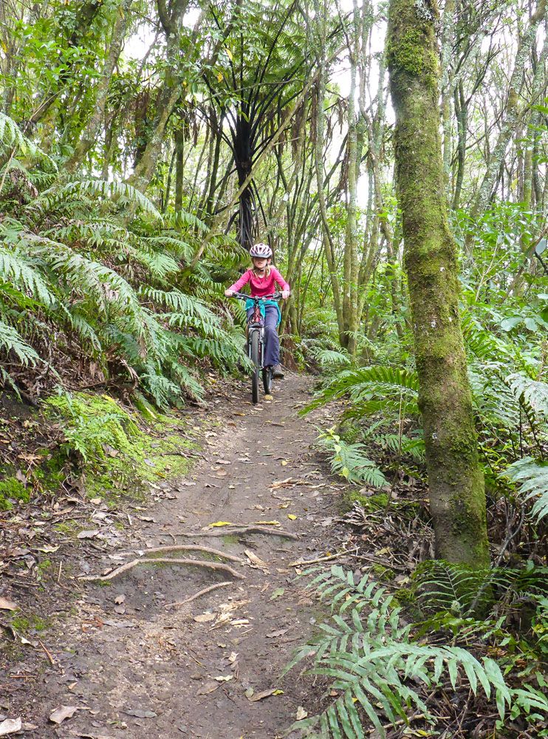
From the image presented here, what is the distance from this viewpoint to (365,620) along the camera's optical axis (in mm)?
2564

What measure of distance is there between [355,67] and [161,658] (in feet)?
30.0

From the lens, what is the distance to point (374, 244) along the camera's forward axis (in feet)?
31.5

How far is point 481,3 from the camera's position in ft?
26.5

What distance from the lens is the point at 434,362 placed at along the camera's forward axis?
2.47 metres

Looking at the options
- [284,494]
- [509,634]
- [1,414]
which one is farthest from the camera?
[284,494]

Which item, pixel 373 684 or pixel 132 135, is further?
pixel 132 135

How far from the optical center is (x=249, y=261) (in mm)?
9258

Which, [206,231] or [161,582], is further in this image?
[206,231]

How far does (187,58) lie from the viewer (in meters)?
7.26

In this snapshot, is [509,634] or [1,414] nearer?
[509,634]

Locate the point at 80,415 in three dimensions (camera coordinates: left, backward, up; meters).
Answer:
(1.43, -3.91, -0.34)

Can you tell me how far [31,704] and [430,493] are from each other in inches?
74.8

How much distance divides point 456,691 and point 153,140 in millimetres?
7093

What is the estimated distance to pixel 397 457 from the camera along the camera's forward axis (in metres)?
3.92

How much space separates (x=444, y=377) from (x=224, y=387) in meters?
5.36

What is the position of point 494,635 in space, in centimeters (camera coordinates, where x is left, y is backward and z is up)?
(-91, -217, -109)

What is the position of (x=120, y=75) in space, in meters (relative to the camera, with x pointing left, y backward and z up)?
(2.49, -8.55, 4.76)

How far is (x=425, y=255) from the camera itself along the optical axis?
8.23ft

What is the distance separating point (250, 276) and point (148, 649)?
5667 mm

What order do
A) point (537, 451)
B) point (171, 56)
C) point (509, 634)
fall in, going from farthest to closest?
1. point (171, 56)
2. point (537, 451)
3. point (509, 634)

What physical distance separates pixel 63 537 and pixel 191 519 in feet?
3.32

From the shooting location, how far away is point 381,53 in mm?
9352
